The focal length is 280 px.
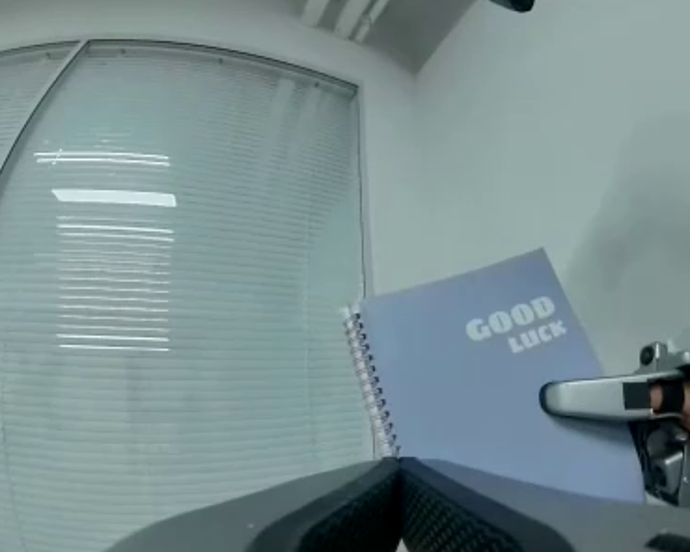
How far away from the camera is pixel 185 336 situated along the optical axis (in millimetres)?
576

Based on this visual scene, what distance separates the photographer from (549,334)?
0.505 ft

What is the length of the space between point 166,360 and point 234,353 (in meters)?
0.14

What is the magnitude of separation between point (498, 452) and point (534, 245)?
63.6cm

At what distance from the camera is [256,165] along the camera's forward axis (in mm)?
784

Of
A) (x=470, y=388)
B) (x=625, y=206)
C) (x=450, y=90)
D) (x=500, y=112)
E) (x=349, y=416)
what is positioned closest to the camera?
(x=470, y=388)

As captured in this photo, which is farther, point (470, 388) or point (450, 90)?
point (450, 90)

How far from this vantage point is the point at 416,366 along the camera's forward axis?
156mm

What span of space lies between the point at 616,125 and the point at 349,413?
914mm

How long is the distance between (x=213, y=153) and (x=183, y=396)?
61.7 centimetres

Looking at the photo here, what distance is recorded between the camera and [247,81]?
88.3 cm

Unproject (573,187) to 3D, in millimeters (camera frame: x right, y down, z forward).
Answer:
(512, -227, 521)

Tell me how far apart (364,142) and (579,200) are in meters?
0.69

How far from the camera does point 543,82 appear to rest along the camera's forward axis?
1.985 ft

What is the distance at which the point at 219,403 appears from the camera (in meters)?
0.55

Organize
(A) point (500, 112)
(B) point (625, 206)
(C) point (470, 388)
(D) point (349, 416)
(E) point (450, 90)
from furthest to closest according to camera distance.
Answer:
(E) point (450, 90), (A) point (500, 112), (D) point (349, 416), (B) point (625, 206), (C) point (470, 388)

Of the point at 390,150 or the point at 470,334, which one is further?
the point at 390,150

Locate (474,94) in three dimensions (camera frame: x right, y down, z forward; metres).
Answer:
(0.421, -0.653, 0.854)

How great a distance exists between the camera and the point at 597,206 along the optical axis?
46.5 cm

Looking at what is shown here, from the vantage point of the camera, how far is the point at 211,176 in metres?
0.72

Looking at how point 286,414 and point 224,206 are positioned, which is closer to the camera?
point 286,414

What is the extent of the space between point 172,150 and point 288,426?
2.504 ft

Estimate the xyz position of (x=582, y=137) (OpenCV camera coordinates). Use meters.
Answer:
(0.533, -0.354, 0.500)
